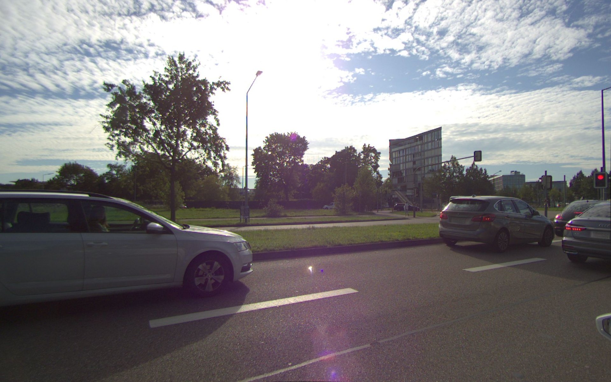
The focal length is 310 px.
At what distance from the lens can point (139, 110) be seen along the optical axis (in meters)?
18.9

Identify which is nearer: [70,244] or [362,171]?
[70,244]

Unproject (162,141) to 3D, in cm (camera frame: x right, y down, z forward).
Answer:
(-1021, -349, 2202)

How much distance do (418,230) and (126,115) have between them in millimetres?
17815

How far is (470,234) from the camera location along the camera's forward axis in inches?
349

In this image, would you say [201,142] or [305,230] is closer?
[305,230]

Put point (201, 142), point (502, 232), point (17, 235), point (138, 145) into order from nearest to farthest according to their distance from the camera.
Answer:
point (17, 235)
point (502, 232)
point (138, 145)
point (201, 142)

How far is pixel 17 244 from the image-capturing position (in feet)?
11.5

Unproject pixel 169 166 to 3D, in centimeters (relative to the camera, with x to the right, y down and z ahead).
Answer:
(-912, -172, 2065)

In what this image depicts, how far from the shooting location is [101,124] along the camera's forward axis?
774 inches

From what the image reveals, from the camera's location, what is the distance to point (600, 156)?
937 inches

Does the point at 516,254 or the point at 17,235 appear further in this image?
the point at 516,254

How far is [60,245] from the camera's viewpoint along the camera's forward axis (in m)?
3.66

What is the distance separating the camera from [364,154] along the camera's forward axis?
7577 centimetres

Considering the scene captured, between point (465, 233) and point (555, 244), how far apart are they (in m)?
2.11

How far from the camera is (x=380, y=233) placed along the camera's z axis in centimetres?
1040

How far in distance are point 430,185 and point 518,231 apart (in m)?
68.1

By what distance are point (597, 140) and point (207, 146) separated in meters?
29.1

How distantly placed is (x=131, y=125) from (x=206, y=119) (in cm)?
557

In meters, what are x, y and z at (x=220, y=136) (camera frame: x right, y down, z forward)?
(-5.92, -3.68, 21.25)

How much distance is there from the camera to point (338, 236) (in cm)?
958

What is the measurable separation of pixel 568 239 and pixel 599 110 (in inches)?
966

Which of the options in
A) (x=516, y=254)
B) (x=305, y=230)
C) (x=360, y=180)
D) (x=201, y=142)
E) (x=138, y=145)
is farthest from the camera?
(x=360, y=180)
